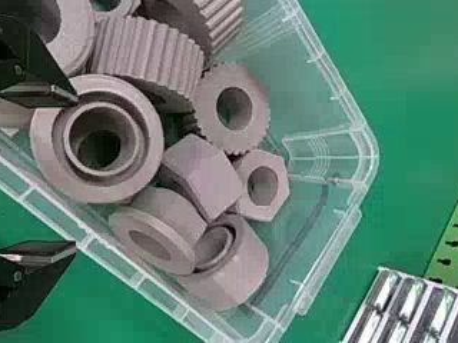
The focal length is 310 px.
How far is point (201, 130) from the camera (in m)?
0.336
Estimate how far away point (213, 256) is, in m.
0.331
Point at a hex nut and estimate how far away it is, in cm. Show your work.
Location: (261, 169)
Edge pixels: (260, 220), (262, 150)
Apparent size = √((262 − 260)² + (220 − 150)²) = 70 px
Real size ≈ 8.6 cm
Distance from the camera = focal length × real size ÷ apparent size = 310 × 8.6 ÷ 70 = 38.1 cm
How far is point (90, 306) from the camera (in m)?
0.340
